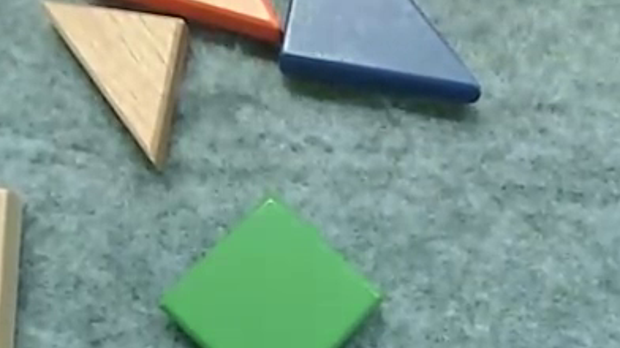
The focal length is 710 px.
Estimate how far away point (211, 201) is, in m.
0.17
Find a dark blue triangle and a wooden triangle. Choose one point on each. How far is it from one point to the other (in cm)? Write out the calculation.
Dark blue triangle: at (358, 30), depth ≈ 16.8 cm
Wooden triangle: at (132, 54), depth ≈ 16.5 cm
Difference across the image ≈ 5.3 cm
Depth difference = 16.8 − 16.5 = 0.3 cm
Distance = √(difference across the image² + depth difference²) = √(5.3² + 0.3²) = 5.3 cm
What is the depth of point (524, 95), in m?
0.18
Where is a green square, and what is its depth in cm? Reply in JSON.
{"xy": [272, 301], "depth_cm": 15.6}
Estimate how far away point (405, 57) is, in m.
0.17
